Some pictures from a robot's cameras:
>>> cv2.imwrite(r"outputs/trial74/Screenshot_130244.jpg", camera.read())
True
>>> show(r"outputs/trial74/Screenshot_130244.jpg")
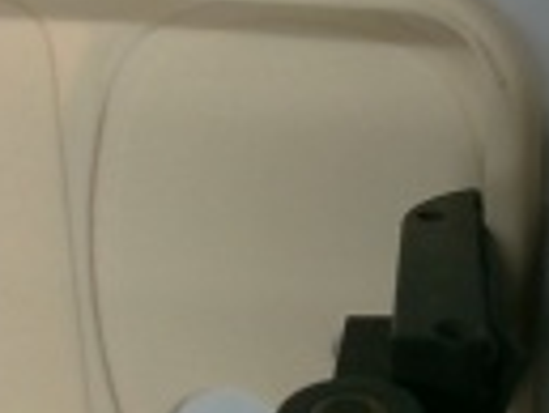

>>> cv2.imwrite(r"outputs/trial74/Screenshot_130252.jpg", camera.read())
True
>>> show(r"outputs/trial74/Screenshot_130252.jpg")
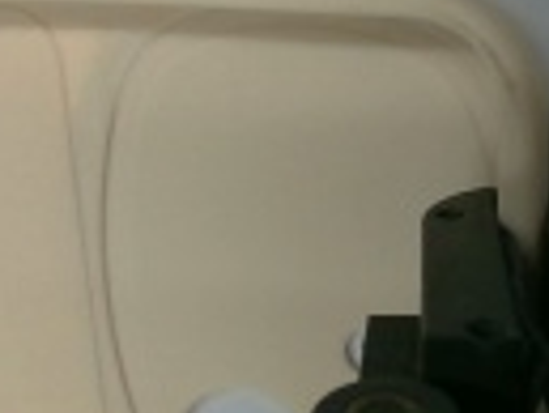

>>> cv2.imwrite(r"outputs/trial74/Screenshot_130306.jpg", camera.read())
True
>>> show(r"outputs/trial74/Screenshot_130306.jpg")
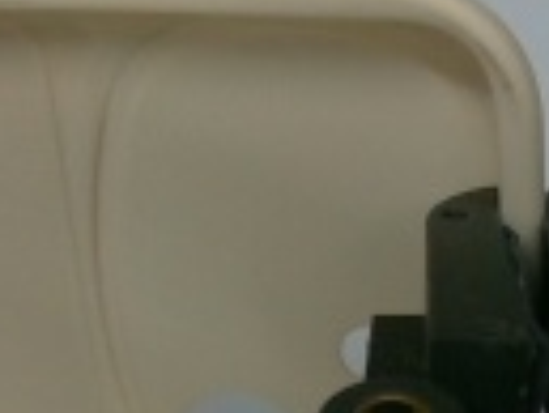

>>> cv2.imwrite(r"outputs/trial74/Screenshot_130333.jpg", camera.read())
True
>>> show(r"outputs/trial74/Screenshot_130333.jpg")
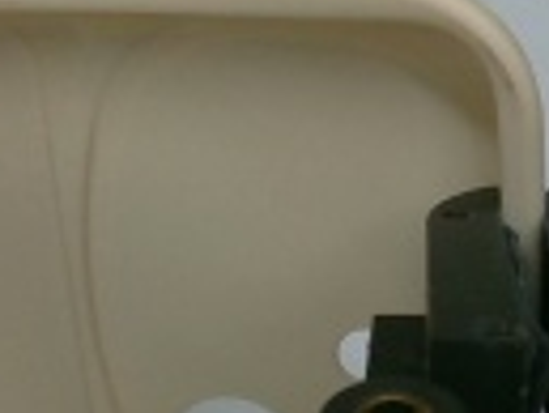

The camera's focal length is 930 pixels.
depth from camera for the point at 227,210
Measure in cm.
12.3 cm
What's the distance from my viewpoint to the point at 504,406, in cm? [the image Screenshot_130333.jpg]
7.4 cm
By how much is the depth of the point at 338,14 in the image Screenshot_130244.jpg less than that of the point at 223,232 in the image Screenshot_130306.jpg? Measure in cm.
2.4 cm
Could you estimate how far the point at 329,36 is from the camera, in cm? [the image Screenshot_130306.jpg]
10.7 cm
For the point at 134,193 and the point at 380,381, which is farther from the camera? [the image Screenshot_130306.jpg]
the point at 134,193
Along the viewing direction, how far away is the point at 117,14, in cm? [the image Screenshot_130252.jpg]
11.7 cm
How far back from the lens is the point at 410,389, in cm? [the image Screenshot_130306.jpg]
7.0 cm
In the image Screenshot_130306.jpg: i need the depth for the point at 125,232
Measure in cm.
13.4 cm
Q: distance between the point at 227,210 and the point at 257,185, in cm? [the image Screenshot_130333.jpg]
0.6 cm
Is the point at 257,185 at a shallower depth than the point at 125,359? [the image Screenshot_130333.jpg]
yes
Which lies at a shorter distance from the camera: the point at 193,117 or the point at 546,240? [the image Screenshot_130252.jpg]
the point at 546,240
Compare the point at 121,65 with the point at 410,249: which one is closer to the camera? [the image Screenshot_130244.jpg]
the point at 410,249
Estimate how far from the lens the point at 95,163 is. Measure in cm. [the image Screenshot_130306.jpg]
13.0 cm
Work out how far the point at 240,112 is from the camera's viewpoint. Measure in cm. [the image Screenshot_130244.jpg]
11.2 cm
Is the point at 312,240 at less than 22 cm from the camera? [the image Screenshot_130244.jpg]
yes
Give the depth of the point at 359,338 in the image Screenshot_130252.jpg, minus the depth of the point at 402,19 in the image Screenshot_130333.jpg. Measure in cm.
2.2 cm
